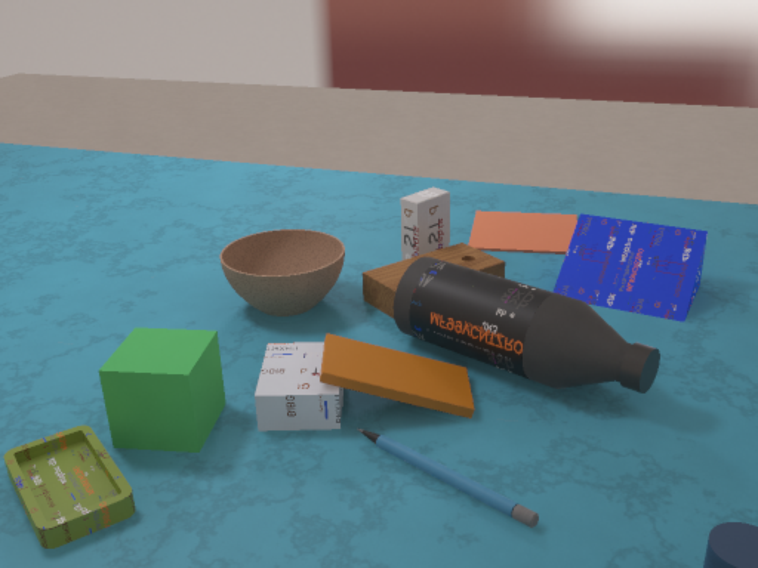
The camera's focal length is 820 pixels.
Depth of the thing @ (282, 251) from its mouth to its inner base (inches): 2 in
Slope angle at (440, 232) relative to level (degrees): 90°
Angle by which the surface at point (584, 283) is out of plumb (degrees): 57°
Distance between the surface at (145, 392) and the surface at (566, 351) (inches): 10 in
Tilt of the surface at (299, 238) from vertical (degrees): 10°
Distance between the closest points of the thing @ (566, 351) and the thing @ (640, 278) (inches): 3 in
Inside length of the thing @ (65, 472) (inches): 3 in
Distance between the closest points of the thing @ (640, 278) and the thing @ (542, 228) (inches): 1 in
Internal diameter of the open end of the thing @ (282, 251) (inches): 4 in
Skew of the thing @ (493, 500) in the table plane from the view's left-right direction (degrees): 43°
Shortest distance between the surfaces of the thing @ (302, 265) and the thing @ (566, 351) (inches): 3 in
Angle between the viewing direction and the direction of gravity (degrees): 65°
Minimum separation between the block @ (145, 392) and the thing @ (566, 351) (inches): 5 in
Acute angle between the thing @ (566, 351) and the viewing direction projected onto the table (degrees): 49°
